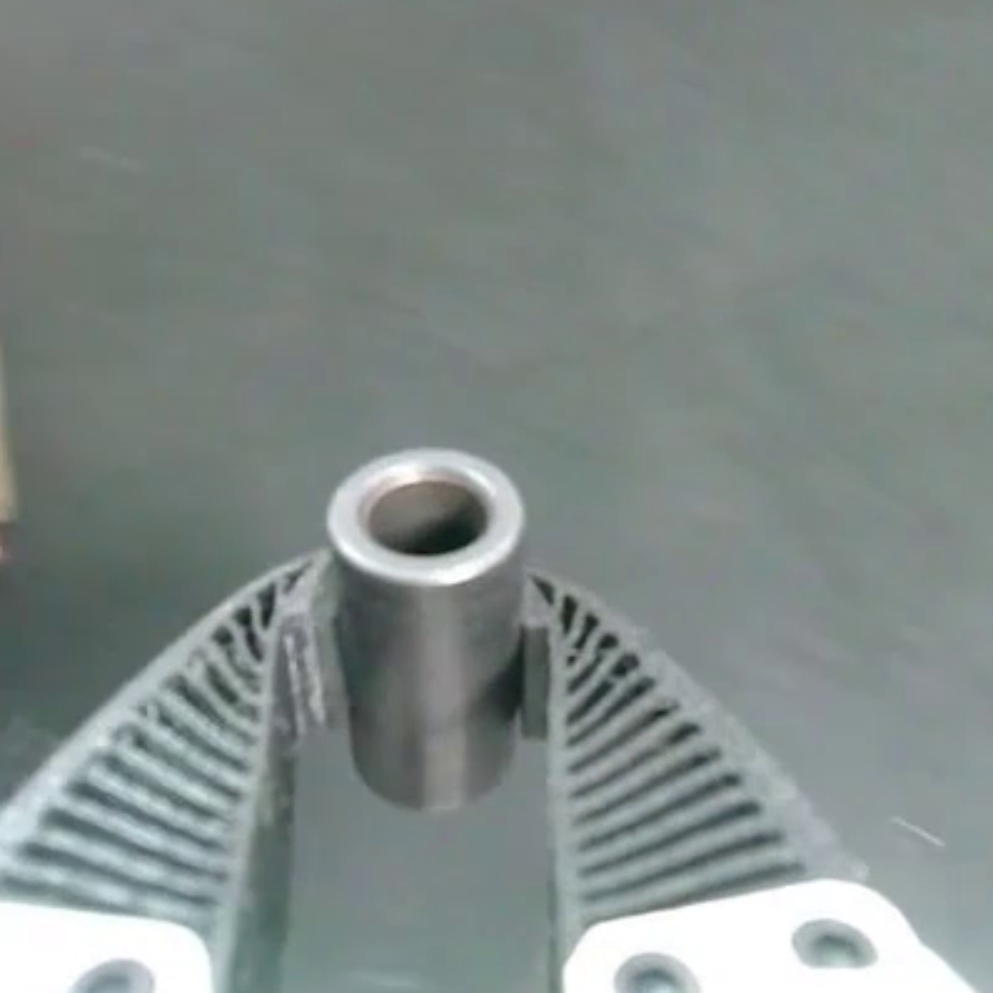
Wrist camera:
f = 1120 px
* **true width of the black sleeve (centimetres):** 1.9
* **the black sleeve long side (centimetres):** 4.2
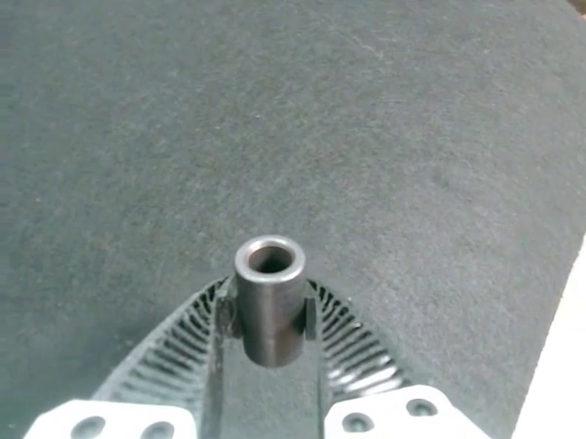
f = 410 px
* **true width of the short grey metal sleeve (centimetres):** 1.9
